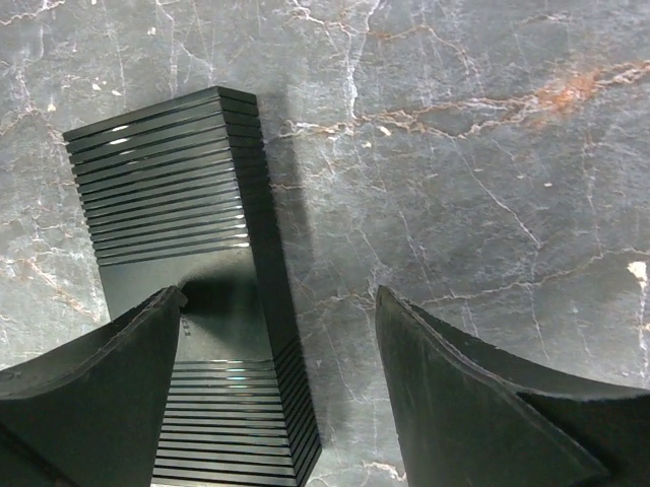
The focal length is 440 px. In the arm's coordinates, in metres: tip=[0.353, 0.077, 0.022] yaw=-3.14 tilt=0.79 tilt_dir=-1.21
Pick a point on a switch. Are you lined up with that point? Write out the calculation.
Switch: at (179, 183)
Going straight down, the gripper lands at: (277, 295)
Offset right in the image ≈ -0.032 m
Offset up in the image ≈ 0.037 m
Image right, in the arm's axes = (cos(yaw), sin(yaw)) = (cos(-3.14), sin(-3.14)) = (-1.000, -0.002)
Image up, in the arm's axes = (-sin(yaw), cos(yaw)) = (0.002, -1.000)
Move = offset right × image right + offset up × image up = -0.032 × (-1.000, -0.002) + 0.037 × (0.002, -1.000) = (0.032, -0.037) m
New position = tip + move = (0.353, 0.077) + (0.032, -0.037) = (0.385, 0.040) m
Distance to move = √(0.032² + (-0.037)²) = 0.049 m
Lined up (within 0.02 m)? 0.049 ≥ 0.02, so no
